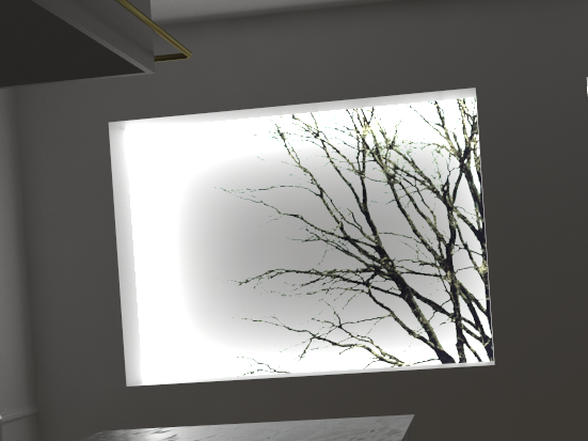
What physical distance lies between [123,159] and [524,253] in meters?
2.01

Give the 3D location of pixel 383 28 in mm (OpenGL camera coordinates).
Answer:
(414, 877, -4394)

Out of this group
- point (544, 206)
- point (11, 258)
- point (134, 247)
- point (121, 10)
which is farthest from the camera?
point (134, 247)

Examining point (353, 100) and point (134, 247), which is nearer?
point (353, 100)

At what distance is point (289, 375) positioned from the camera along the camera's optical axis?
4.46m

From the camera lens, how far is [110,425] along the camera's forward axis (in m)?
4.52

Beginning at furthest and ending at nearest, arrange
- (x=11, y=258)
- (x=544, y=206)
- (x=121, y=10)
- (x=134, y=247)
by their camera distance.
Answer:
1. (x=134, y=247)
2. (x=11, y=258)
3. (x=544, y=206)
4. (x=121, y=10)

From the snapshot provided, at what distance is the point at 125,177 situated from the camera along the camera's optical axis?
4768mm

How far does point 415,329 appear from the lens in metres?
4.68

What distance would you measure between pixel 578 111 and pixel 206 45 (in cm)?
175

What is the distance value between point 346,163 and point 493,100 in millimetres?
865

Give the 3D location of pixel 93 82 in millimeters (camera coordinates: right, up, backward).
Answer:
(-950, 650, -4649)

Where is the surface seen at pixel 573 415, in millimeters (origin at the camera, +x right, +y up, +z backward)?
(1249, -871, -4110)

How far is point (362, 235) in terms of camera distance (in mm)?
4760

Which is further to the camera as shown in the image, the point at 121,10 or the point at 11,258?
the point at 11,258

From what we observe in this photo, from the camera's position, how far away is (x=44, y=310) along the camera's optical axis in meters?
4.63

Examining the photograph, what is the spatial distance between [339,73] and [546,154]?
102 centimetres

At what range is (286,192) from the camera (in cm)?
485

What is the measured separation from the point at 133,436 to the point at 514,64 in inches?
103

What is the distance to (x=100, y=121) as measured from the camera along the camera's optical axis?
4.63 metres

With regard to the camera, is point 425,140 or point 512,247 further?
point 425,140

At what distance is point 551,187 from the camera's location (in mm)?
4197

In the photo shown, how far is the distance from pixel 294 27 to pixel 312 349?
62.0 inches
